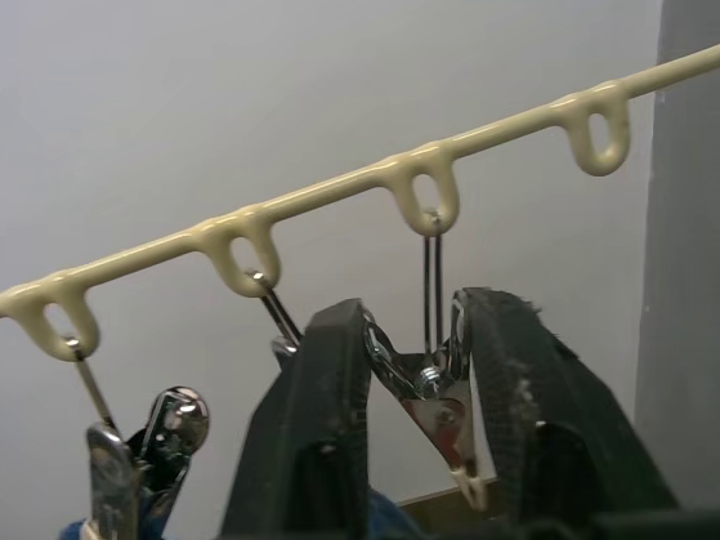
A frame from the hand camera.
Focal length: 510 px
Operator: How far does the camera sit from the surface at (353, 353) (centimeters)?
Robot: 8.2 centimeters.
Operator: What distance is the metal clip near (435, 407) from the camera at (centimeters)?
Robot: 11.2 centimeters.
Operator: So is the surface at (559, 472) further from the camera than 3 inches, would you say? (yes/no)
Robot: No.
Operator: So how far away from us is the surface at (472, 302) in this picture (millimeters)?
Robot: 95 millimeters.
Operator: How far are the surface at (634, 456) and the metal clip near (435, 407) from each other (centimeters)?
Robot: 5.4 centimeters.
